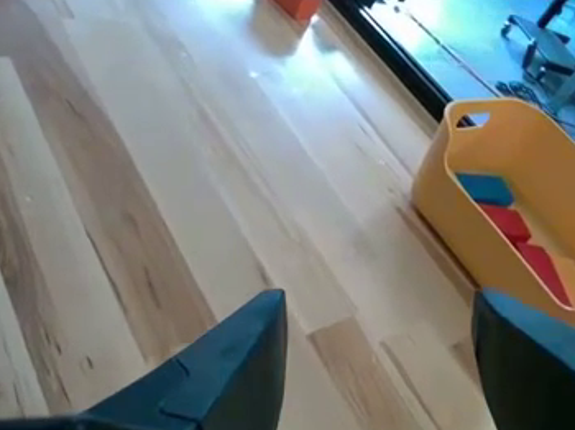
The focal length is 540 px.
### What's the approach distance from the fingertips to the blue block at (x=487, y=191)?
About 348 mm along the axis.

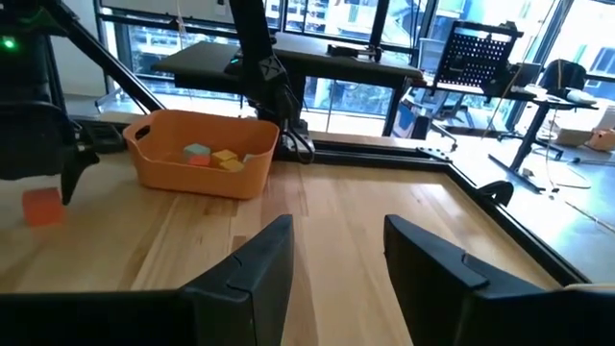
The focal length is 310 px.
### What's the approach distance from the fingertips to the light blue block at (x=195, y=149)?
About 389 mm along the axis.

